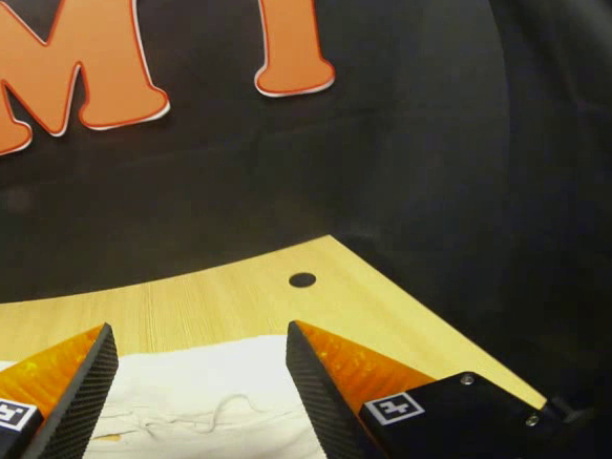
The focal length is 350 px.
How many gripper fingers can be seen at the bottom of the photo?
There are two gripper fingers.
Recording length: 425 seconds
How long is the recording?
425 seconds
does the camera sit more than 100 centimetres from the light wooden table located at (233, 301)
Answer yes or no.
no
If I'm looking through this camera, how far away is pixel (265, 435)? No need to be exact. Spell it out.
thirty-three centimetres
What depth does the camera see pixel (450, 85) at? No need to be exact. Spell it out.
seventy-five centimetres
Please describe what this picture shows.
A two-fingered gripper with orange and black parts is held over a light wooden table with a crumpled white cloth on it, in front of a black backdrop with large orange letters.
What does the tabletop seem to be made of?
It seems to be made of light-coloured wood or a wood-look laminate.
